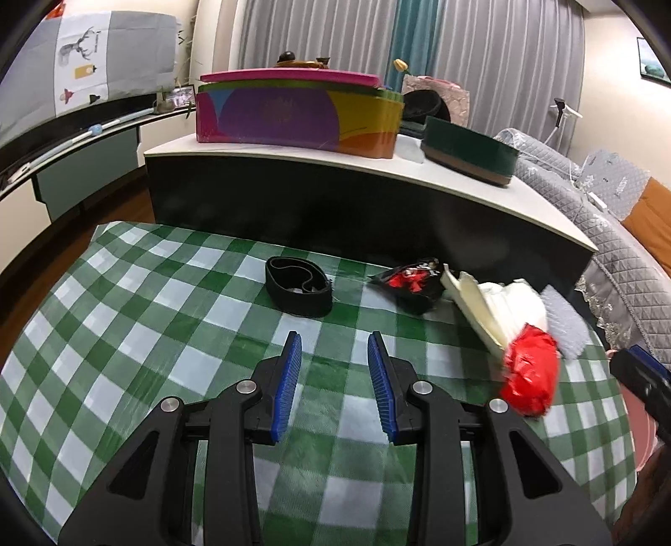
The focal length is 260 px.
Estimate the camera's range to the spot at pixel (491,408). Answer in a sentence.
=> The distance between the lens and the spot at pixel (491,408) is 0.061 m.
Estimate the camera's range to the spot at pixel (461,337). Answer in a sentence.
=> The distance between the lens and the spot at pixel (461,337) is 0.205 m.
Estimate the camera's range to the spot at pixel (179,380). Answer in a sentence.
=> The distance between the lens and the spot at pixel (179,380) is 0.142 m.
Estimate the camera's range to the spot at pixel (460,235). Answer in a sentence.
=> The distance between the lens and the spot at pixel (460,235) is 0.231 m.
